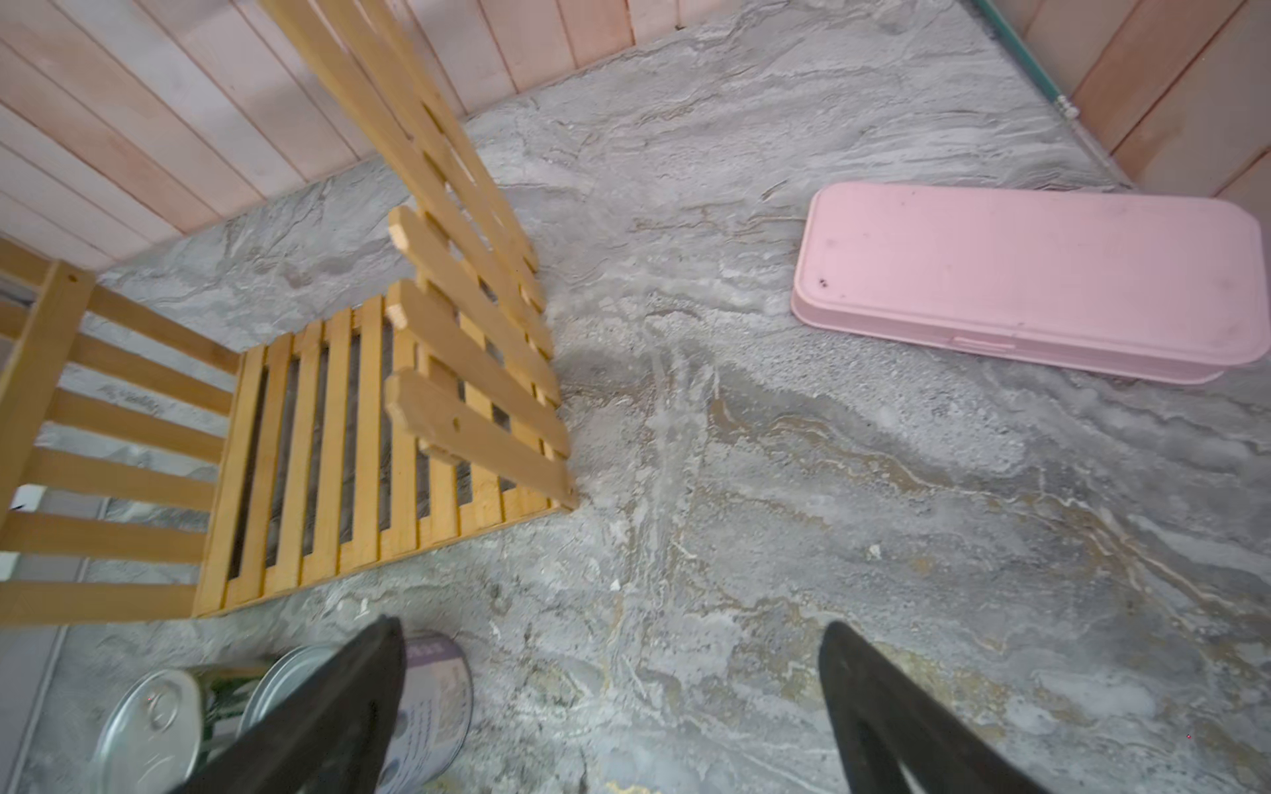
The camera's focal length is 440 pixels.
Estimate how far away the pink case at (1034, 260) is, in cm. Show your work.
Real span ≈ 9.0 cm
Edge pixels: (1029, 361), (1039, 191)
Apparent span = √((1039 - 1029)² + (361 - 191)²) = 170 px
Distance from the camera = focal length · real span / apparent span = 440 · 9.0 / 170 = 23.3 cm
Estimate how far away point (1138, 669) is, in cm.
19.4
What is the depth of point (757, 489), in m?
0.264
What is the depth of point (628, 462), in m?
0.293
